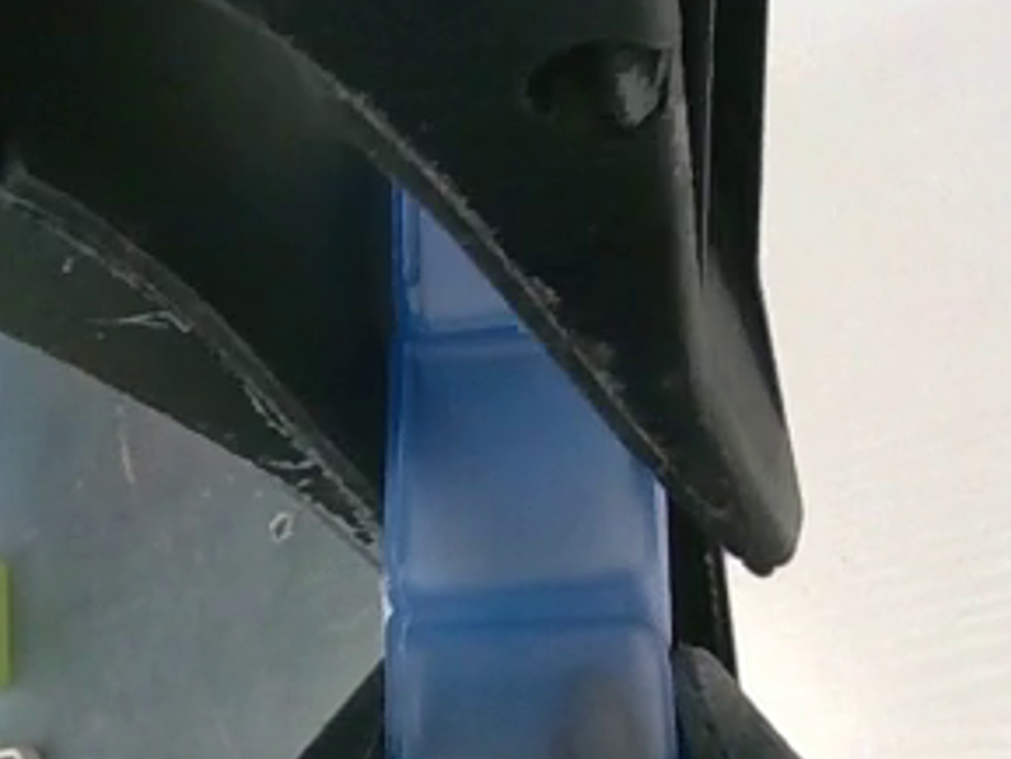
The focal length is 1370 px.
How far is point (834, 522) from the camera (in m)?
0.37
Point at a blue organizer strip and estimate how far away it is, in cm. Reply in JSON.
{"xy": [526, 543], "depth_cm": 11.5}
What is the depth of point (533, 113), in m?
0.08
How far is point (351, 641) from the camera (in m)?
0.51
